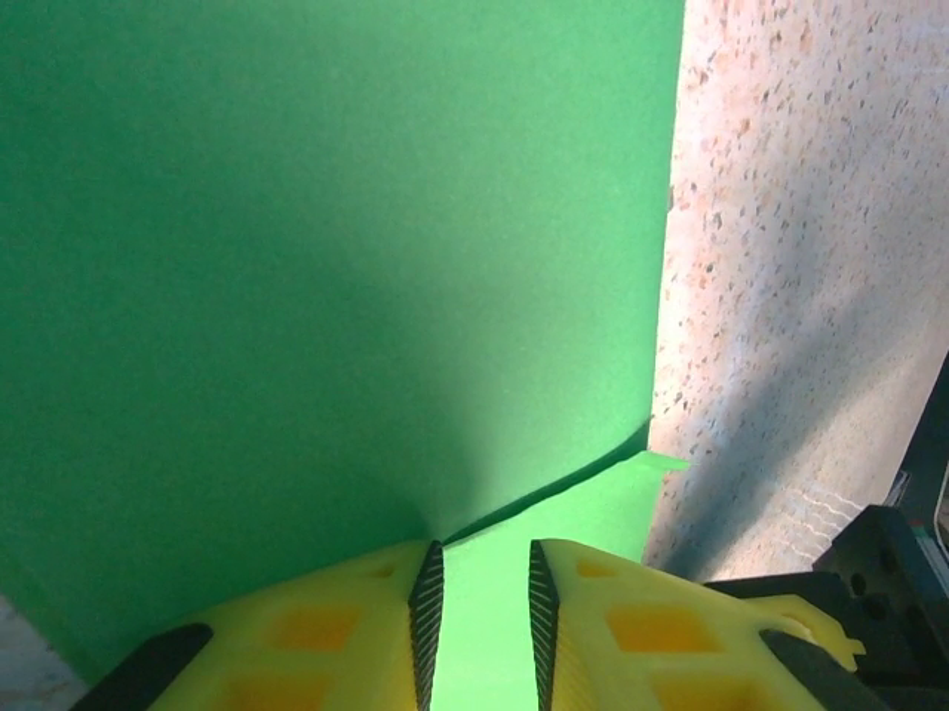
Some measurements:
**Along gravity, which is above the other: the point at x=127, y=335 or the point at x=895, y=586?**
the point at x=895, y=586

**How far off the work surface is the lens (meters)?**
approx. 0.057 meters

